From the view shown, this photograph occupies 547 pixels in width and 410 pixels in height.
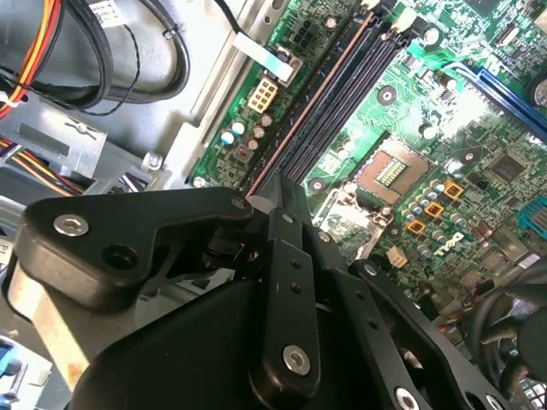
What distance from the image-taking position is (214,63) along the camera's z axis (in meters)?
0.215

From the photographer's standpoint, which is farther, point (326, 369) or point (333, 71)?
point (333, 71)

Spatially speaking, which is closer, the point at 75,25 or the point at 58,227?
the point at 58,227

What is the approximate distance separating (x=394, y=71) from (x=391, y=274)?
0.165 meters

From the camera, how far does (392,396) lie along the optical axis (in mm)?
63

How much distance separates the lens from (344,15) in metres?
0.187

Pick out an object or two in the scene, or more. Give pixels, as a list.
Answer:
- ram (313, 102)

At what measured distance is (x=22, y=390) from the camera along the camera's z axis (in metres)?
0.125

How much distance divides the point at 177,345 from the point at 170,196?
0.150 feet

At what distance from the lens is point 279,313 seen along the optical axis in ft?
0.234

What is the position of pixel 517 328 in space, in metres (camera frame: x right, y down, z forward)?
(0.151, 0.077, 0.207)

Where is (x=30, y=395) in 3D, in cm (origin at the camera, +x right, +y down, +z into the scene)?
(-9.0, 7.1, 12.4)

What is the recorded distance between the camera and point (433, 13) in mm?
187

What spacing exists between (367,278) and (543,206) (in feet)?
0.701

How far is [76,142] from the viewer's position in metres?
0.184

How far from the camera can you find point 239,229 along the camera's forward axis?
107 millimetres

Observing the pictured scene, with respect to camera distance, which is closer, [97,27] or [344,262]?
[344,262]

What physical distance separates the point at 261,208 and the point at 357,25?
111mm
